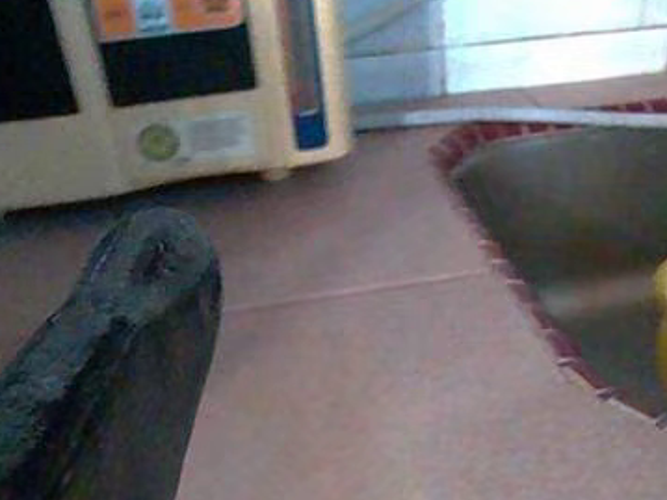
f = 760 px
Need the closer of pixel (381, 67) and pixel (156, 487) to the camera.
pixel (156, 487)
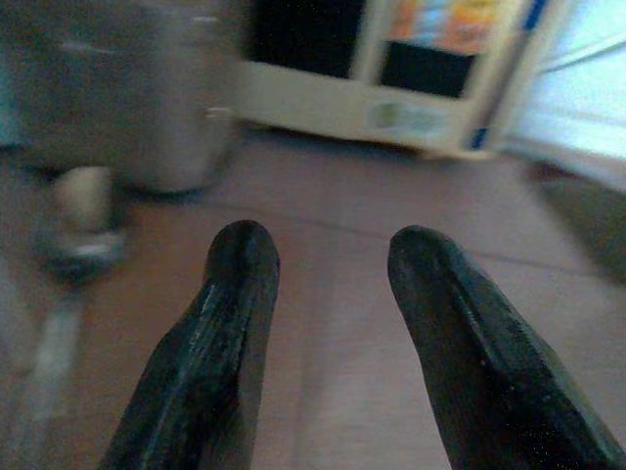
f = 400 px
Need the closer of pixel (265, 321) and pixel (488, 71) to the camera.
pixel (265, 321)
